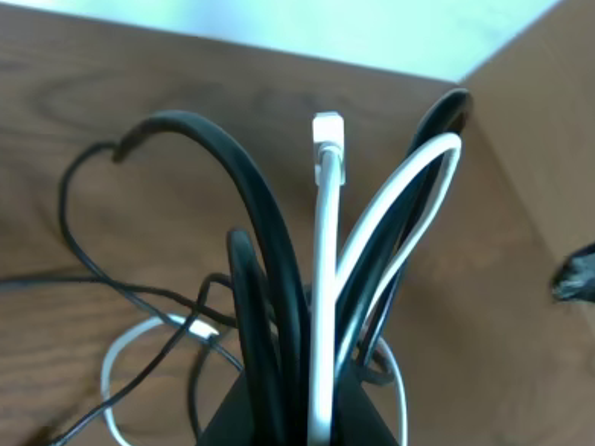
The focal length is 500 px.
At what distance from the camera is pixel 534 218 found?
0.897 meters

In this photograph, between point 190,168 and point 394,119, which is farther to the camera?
point 394,119

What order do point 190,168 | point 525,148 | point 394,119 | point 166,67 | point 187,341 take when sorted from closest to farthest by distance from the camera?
point 187,341 < point 190,168 < point 166,67 < point 394,119 < point 525,148

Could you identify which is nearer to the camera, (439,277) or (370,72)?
(439,277)

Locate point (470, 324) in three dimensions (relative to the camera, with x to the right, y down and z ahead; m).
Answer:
(0.223, 0.131, 0.638)

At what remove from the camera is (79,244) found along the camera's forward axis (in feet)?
1.219

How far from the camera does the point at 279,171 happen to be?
544mm

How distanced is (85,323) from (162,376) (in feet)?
0.221

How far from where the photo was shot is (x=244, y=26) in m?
0.580

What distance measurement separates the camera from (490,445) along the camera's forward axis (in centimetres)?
55.7

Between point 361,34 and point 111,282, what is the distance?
0.505 m

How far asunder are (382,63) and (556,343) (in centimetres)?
51.5

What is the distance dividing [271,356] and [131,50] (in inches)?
19.34

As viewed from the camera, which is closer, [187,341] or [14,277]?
[14,277]

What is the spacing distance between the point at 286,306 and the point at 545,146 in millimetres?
923

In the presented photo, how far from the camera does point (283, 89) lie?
619mm

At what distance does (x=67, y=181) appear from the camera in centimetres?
38.7

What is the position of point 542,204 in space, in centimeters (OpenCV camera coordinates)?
(44.1, -3.3, 88.5)

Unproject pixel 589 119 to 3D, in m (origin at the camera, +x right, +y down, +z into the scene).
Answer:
(0.483, -0.171, 0.807)

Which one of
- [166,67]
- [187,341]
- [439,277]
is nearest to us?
[187,341]

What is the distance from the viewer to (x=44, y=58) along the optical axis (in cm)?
42.5

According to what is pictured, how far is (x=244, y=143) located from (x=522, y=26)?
62.0cm

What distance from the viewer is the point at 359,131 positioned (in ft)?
2.241
